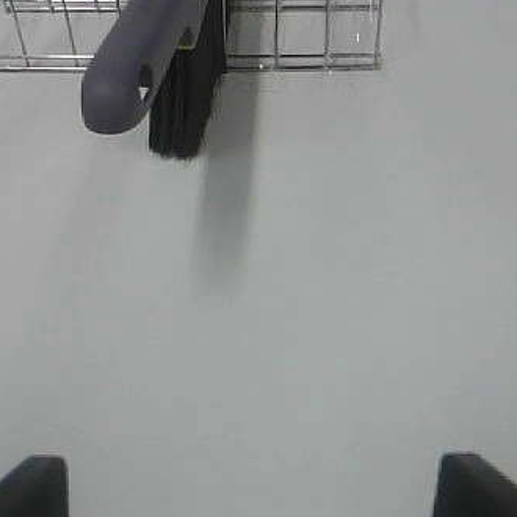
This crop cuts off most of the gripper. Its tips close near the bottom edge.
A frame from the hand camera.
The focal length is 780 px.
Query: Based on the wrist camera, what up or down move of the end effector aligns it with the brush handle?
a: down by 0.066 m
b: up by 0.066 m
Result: b
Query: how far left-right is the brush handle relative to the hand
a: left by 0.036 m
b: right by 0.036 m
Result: a
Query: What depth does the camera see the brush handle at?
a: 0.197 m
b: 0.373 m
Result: b
